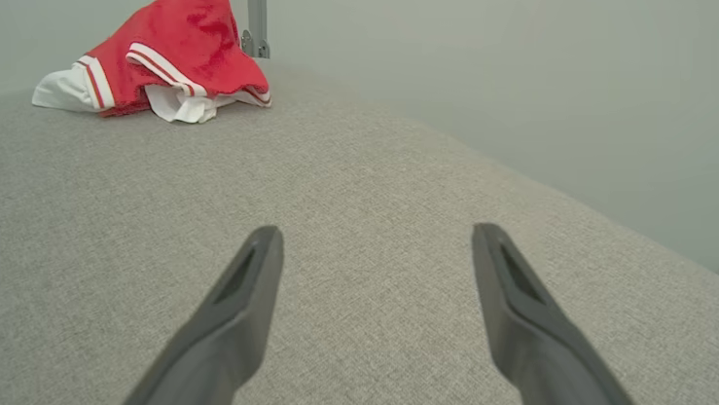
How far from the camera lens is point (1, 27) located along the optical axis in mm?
636

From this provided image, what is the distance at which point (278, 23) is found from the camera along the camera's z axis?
2.895 ft

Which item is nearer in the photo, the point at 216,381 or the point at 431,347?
the point at 216,381

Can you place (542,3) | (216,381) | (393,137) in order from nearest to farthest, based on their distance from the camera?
(216,381), (393,137), (542,3)

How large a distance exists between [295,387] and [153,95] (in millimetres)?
275

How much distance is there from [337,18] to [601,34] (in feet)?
1.354

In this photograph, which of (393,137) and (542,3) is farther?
(542,3)

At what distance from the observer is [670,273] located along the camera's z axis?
0.918 ft

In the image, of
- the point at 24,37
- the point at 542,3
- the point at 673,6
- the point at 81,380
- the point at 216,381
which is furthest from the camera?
the point at 24,37

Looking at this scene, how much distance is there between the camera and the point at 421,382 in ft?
0.645

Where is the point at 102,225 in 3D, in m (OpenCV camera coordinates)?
(-0.142, 0.013, 0.265)

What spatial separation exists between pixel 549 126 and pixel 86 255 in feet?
1.740

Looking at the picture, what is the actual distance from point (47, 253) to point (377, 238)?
174 millimetres

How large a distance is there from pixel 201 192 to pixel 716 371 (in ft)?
0.941

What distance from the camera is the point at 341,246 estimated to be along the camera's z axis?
0.868 ft

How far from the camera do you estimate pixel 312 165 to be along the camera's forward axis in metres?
0.333

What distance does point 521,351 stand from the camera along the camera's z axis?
8.2 cm

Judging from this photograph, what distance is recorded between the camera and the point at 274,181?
311mm

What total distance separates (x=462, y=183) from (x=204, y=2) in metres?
0.264

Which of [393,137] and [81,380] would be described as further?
[393,137]

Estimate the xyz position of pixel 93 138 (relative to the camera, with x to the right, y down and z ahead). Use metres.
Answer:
(-0.191, -0.046, 0.343)

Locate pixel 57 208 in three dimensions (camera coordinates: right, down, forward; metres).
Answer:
(-0.174, 0.004, 0.275)

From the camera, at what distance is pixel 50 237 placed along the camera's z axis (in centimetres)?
25.5
